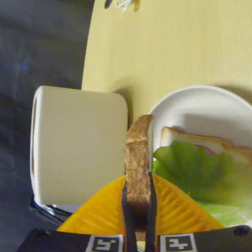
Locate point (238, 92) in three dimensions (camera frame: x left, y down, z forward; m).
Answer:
(-0.116, -0.037, 0.194)

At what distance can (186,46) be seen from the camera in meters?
0.26

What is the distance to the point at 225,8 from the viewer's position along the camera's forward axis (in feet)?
0.64

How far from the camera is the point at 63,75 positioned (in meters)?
0.82

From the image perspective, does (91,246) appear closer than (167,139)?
Yes

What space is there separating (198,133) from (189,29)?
160 millimetres

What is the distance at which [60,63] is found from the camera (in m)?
0.80

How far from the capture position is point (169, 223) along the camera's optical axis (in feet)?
0.30

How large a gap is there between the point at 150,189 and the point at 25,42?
2.735 feet

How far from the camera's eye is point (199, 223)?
0.291ft

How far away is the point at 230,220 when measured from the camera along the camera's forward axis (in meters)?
0.17

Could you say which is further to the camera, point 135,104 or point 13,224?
point 13,224

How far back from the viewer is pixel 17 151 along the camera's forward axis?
84.7 cm

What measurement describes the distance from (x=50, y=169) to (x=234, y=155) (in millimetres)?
261

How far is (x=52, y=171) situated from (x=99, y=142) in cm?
9.6

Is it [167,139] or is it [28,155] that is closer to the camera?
[167,139]

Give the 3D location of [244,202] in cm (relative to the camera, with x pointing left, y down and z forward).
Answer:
(-10.5, 8.5, 16.1)
